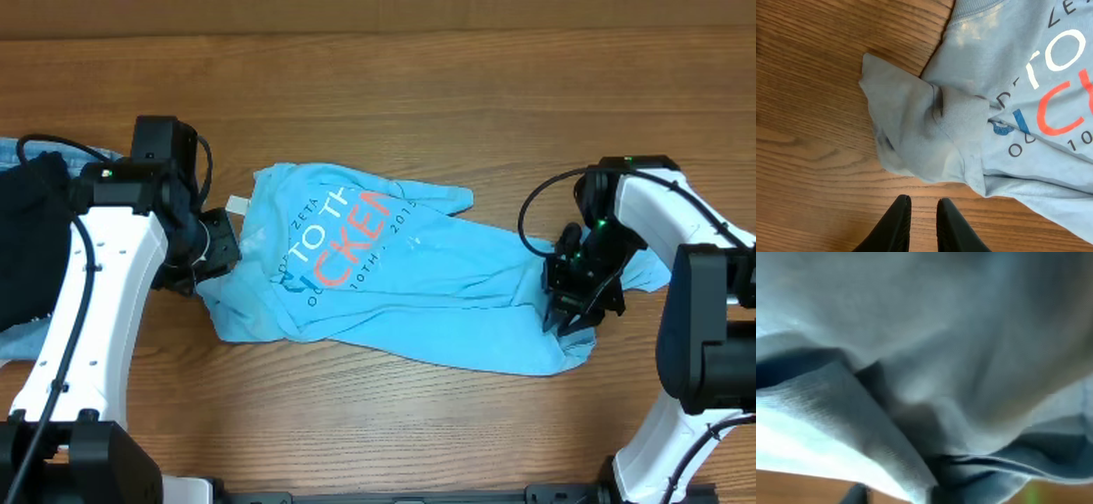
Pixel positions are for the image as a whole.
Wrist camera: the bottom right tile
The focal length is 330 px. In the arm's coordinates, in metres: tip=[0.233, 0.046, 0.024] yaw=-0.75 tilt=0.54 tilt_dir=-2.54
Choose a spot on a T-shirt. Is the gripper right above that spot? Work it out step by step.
T-shirt: at (880, 319)
Spot straight below the gripper: (907, 423)
Error right in the picture ≈ -0.008 m
Error up in the picture ≈ 0.041 m
Picture right, in the arm's axes = (cos(yaw), sin(yaw)) = (cos(-0.75), sin(-0.75)) = (0.732, -0.682)
Picture up, in the arm's axes = (-sin(yaw), cos(yaw)) = (0.682, 0.732)
Move = error right · picture right + error up · picture up = -0.008 · (0.732, -0.682) + 0.041 · (0.682, 0.732) = (0.022, 0.035) m
Goal = tip + move = (0.233, 0.046) + (0.022, 0.035) = (0.255, 0.081) m
Length of the move = √(0.022² + 0.035²) = 0.041 m
Lined up (within 0.02 m)? 0.041 ≥ 0.02, so no
